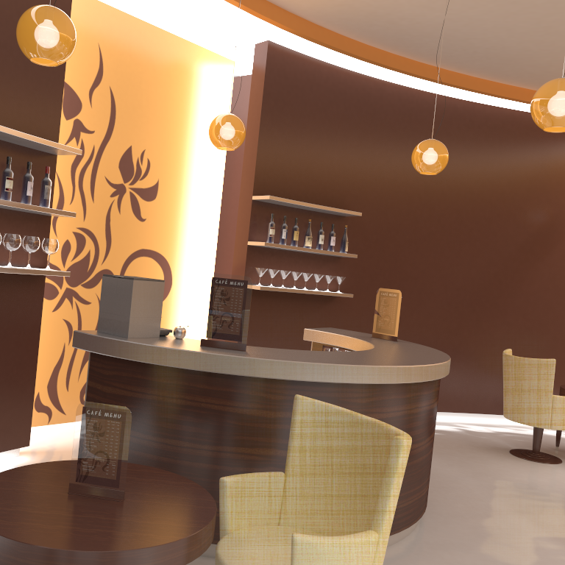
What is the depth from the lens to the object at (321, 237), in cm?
679.4
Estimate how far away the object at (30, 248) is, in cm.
448.1
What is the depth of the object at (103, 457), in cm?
236.0
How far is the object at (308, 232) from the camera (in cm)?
671.0
